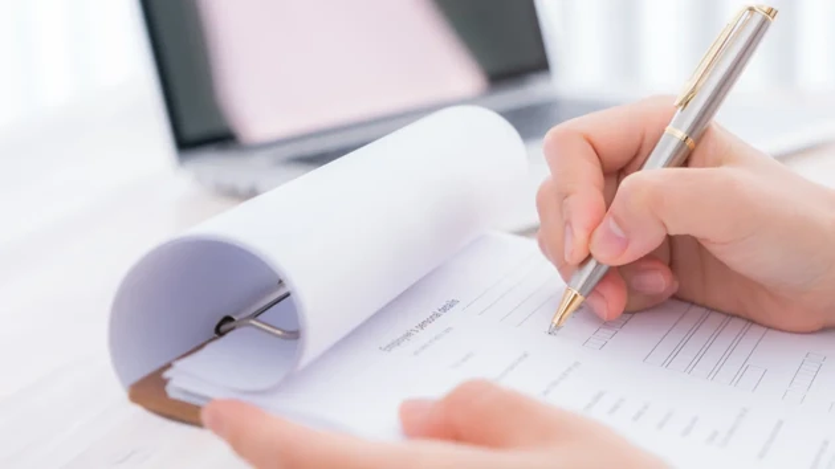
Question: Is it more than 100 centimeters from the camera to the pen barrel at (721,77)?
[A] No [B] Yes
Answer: [A]

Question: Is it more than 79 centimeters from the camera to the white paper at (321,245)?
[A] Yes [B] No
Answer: [B]

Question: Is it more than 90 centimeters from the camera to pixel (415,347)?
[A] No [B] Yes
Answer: [A]

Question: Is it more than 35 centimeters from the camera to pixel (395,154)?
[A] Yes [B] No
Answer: [A]

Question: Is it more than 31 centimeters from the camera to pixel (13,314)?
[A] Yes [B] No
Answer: [A]

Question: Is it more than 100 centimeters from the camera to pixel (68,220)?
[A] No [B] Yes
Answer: [A]

